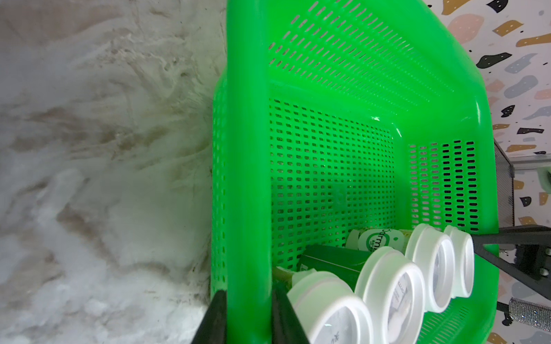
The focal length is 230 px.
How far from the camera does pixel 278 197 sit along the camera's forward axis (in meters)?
0.203

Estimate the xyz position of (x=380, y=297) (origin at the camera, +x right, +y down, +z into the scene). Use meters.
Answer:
(0.064, 0.074, 0.155)

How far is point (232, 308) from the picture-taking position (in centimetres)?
7.5

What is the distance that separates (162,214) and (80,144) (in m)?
0.059

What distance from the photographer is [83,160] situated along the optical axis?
0.118 metres

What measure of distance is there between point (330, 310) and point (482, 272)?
292 millimetres

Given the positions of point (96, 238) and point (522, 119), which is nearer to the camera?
point (96, 238)

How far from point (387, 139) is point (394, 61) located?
0.475 feet

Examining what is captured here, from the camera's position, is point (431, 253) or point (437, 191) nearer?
point (431, 253)

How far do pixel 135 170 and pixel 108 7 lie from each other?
9.3 cm

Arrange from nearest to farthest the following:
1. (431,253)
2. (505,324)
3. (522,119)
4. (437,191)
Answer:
(431,253) < (437,191) < (522,119) < (505,324)

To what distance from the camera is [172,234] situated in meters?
0.148

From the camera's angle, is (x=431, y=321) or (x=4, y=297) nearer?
(x=4, y=297)

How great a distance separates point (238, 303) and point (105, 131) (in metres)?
0.118

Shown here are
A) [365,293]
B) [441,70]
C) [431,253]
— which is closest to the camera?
[365,293]

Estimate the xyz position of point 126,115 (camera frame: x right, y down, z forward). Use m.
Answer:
(-0.091, -0.032, 0.132)

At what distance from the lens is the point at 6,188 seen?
0.320ft

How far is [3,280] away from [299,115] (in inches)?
8.69

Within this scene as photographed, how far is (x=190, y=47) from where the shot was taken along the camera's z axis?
0.161 metres

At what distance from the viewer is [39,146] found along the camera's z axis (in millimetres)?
106

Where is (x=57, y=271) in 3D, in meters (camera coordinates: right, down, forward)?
(-0.113, 0.048, 0.109)

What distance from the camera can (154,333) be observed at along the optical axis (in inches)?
5.48

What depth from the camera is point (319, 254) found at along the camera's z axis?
21.1cm
